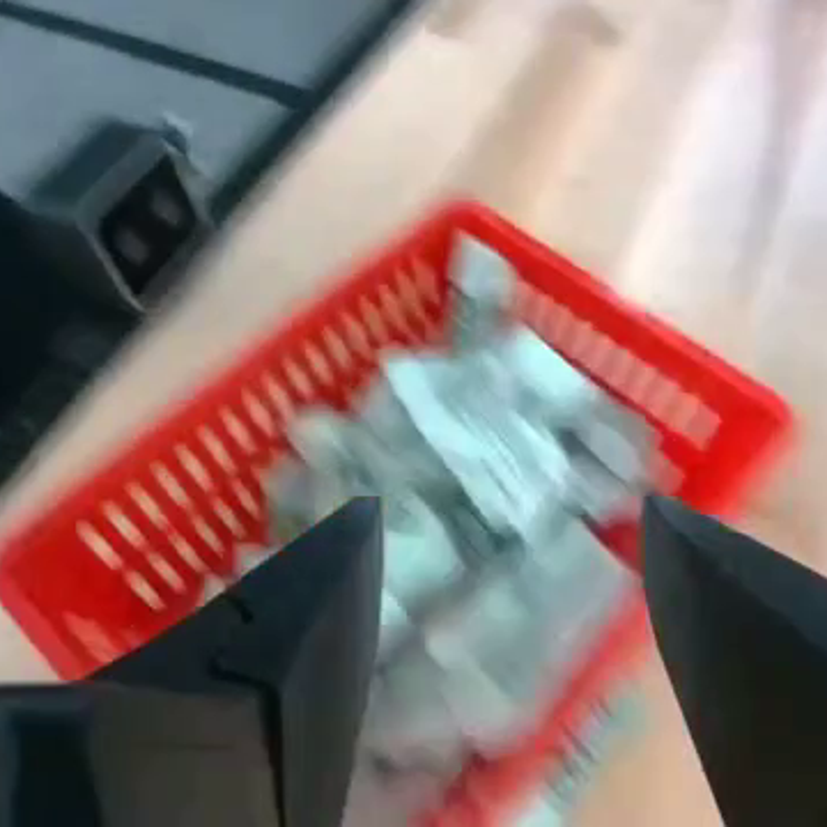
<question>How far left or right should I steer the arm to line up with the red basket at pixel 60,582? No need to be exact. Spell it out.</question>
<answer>left nine centimetres</answer>
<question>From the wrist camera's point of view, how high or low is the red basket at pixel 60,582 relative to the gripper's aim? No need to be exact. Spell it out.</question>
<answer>down three centimetres</answer>
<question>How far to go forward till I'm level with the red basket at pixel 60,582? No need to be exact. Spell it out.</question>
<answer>four centimetres</answer>
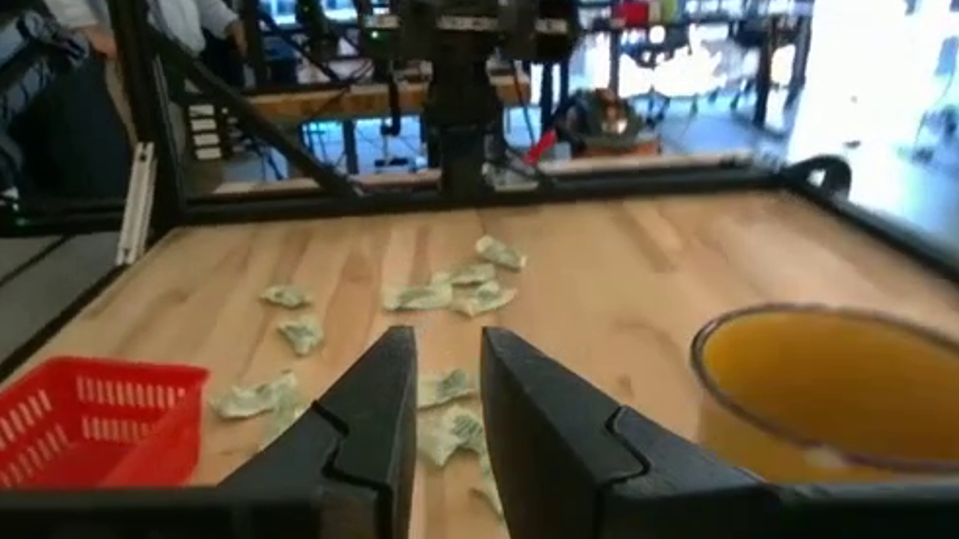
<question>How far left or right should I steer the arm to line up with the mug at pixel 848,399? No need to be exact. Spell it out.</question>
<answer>right eighteen centimetres</answer>
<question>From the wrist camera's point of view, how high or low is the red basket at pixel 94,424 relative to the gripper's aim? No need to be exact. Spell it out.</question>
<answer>down eighteen centimetres</answer>
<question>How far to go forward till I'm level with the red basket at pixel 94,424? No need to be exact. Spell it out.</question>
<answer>twenty-three centimetres</answer>
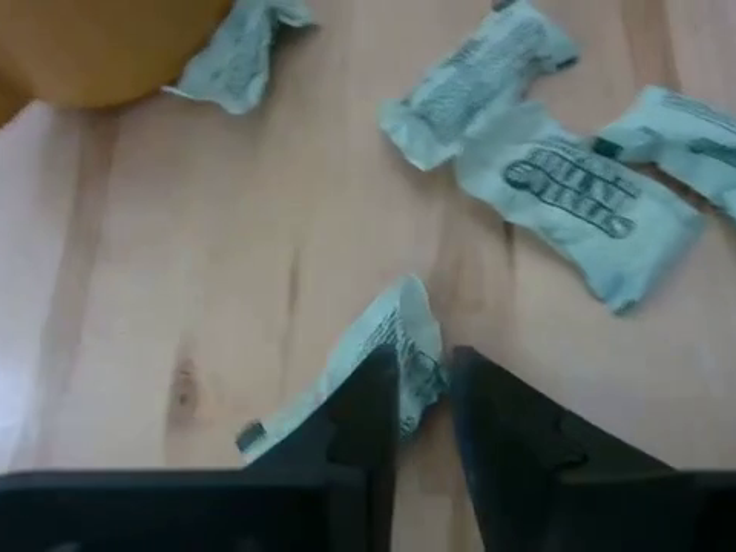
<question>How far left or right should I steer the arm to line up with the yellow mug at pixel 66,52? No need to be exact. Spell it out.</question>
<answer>left ten centimetres</answer>
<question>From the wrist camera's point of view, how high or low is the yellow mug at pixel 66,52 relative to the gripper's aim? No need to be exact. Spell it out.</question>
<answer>up seven centimetres</answer>
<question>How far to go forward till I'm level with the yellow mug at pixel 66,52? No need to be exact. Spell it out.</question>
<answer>five centimetres</answer>
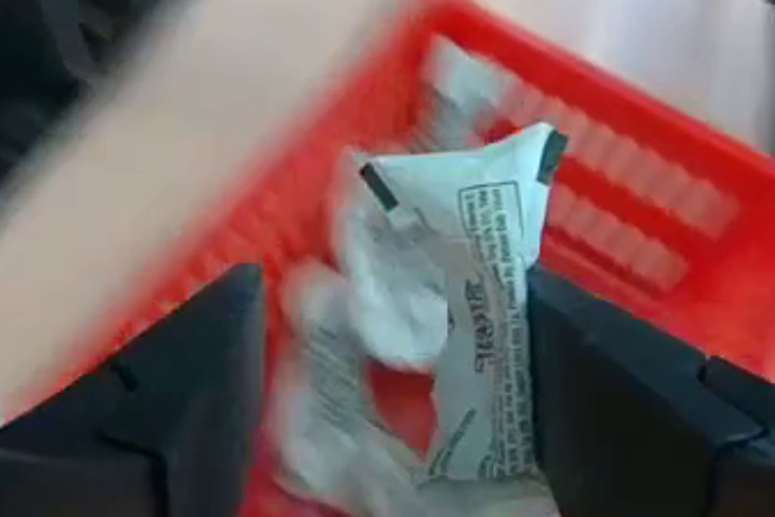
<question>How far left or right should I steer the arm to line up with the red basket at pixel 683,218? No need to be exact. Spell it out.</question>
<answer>right eight centimetres</answer>
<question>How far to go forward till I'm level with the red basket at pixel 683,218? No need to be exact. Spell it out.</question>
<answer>nine centimetres</answer>
